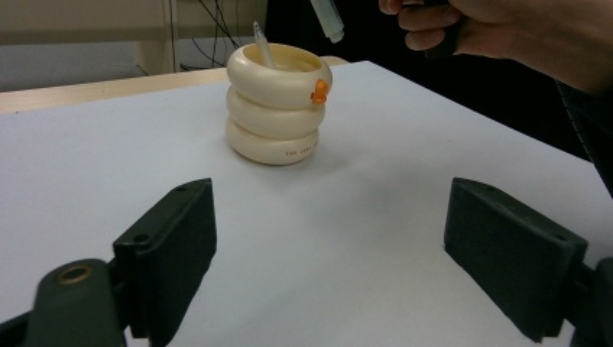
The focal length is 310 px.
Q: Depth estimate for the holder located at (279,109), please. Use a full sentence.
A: Measured from the camera, the holder located at (279,109) is 28.5 centimeters away.
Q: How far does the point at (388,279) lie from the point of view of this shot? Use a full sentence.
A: The depth of the point at (388,279) is 24.1 centimeters.
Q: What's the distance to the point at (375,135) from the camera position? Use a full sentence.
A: Measured from the camera, the point at (375,135) is 42.4 centimeters away.
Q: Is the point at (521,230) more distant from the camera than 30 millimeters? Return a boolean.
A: true
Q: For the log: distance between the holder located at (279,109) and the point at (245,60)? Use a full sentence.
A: In the real scene, the holder located at (279,109) and the point at (245,60) are separated by 5.3 centimeters, point to point.
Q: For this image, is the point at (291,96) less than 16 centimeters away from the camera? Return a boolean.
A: false
